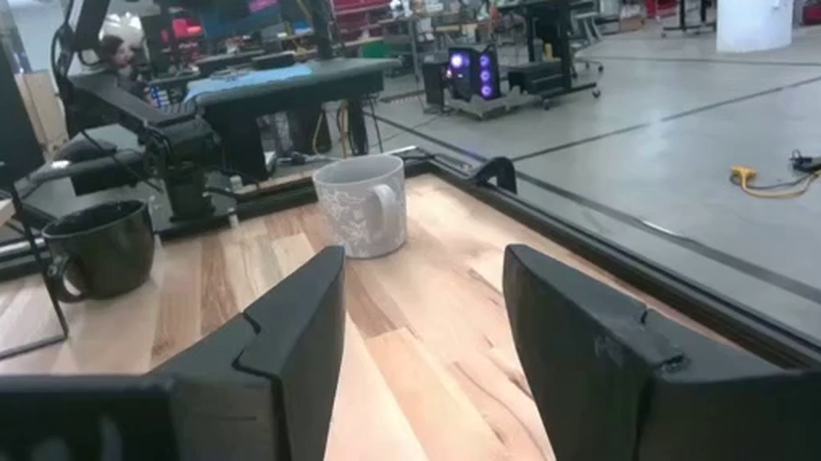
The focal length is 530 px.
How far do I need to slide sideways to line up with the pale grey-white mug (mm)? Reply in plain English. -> Measured sideways from the fingers, the position of the pale grey-white mug is 26mm to the left.
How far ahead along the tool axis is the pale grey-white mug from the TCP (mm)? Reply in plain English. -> The approach depth from the fingertips to the pale grey-white mug is about 408mm.
